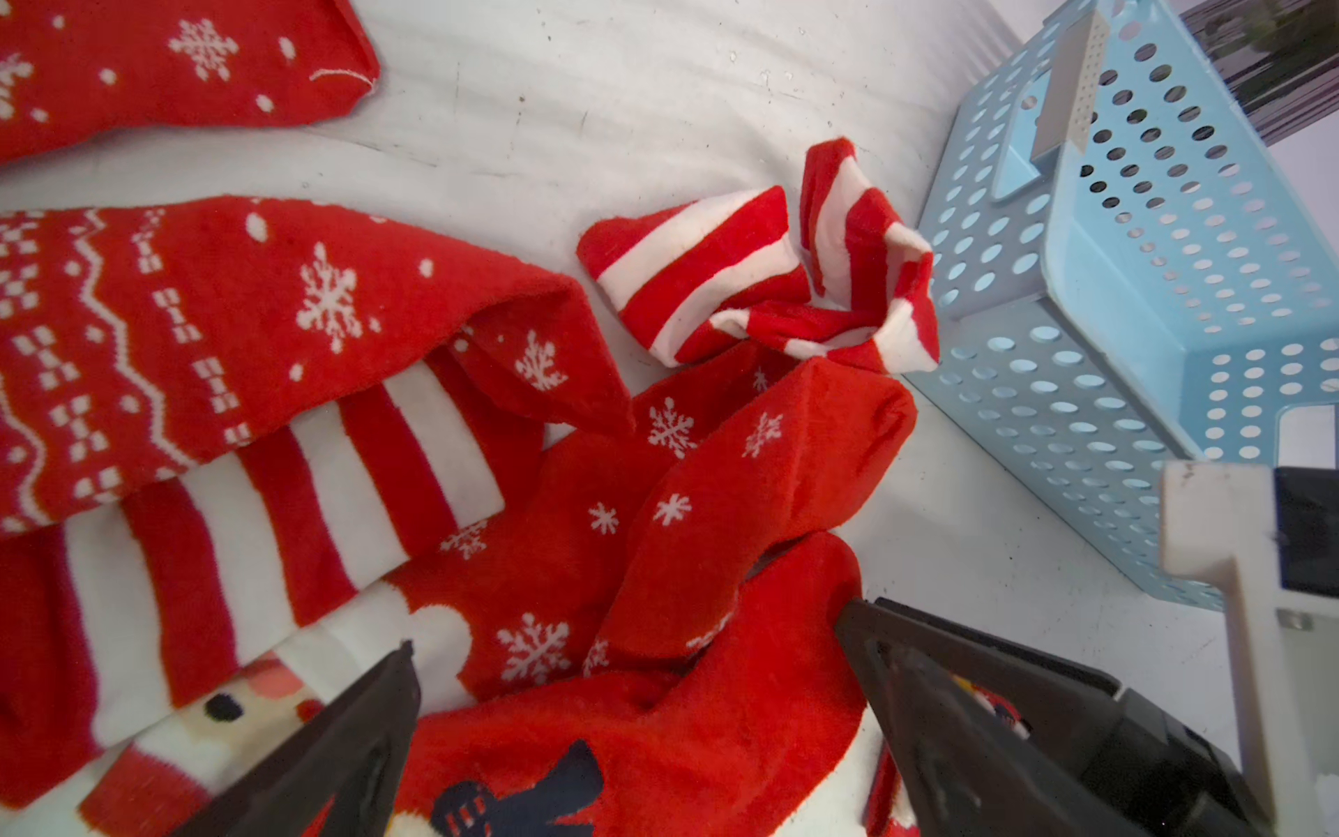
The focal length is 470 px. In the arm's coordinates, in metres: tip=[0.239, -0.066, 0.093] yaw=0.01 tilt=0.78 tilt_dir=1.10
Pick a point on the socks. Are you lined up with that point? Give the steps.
Socks: pixel (563, 522)
Where the gripper would land, going straight down: (578, 616)
Error right in the picture ~ -0.005 m
Error up in the picture ~ 0.028 m
Picture right, in the arm's axes = (cos(yaw), sin(yaw)) = (cos(0.01), sin(0.01)) = (1.000, 0.010)
Picture up, in the arm's axes = (-sin(yaw), cos(yaw)) = (-0.010, 1.000)
Move = error right * picture right + error up * picture up = -0.005 * (1.000, 0.010) + 0.028 * (-0.010, 1.000) = (-0.005, 0.028) m
Target = tip + move = (0.239, -0.066) + (-0.005, 0.028) = (0.234, -0.038) m
Distance to move = sqrt((-0.005)**2 + 0.028**2) = 0.028 m
Lined up (within 0.02 m)? 0.028 >= 0.02, so no
